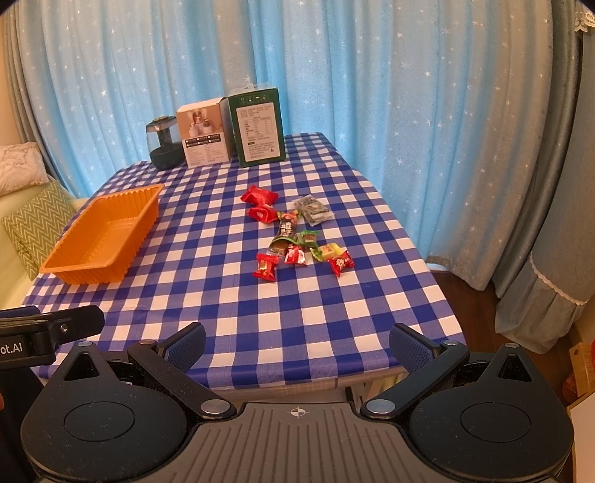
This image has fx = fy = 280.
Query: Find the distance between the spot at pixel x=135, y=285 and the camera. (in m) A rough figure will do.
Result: 0.41 m
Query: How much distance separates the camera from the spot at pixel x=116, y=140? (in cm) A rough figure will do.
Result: 108 cm
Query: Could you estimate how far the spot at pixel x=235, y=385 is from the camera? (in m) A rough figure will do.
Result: 0.27 m
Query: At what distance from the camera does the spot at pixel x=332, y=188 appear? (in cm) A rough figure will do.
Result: 60 cm
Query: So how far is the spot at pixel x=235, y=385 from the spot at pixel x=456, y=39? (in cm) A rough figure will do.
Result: 112 cm
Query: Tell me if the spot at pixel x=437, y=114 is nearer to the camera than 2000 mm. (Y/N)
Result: Y
